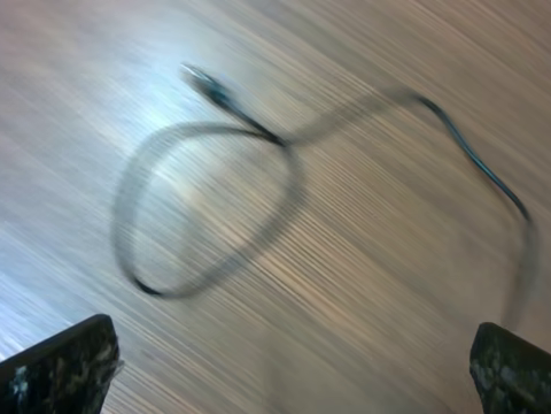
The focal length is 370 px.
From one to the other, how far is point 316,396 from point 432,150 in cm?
17.3

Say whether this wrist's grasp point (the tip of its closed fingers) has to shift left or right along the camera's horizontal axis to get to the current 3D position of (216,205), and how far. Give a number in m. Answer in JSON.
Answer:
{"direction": "left", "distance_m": 0.042}

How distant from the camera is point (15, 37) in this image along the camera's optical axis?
248 millimetres

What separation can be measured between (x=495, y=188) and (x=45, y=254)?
11.38 inches

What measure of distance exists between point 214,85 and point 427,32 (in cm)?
14.9

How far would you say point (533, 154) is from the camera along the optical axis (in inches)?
9.42

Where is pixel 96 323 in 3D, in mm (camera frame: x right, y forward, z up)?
(-42, 90, -28)

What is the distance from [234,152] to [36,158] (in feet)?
0.404

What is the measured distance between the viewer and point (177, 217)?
0.777 ft

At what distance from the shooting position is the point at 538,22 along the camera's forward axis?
248 millimetres

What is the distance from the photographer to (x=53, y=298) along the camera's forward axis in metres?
0.232

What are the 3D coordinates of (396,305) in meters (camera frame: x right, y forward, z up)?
(0.077, 0.231, -0.062)

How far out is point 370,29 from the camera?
248 mm

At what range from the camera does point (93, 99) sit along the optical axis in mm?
244

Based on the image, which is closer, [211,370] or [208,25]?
[211,370]

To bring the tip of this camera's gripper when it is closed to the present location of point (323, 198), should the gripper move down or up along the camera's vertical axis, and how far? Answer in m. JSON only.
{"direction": "up", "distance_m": 0.040}

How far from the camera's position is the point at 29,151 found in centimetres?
24.1

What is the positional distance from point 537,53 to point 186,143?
24.8cm

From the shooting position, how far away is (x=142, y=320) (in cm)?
23.1

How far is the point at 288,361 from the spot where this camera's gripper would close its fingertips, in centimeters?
14.7

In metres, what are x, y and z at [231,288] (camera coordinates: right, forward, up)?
(-0.027, 0.232, -0.050)

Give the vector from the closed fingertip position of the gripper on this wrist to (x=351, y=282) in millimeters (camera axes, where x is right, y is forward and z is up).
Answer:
(43, 137, -13)

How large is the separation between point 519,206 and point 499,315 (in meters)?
0.073
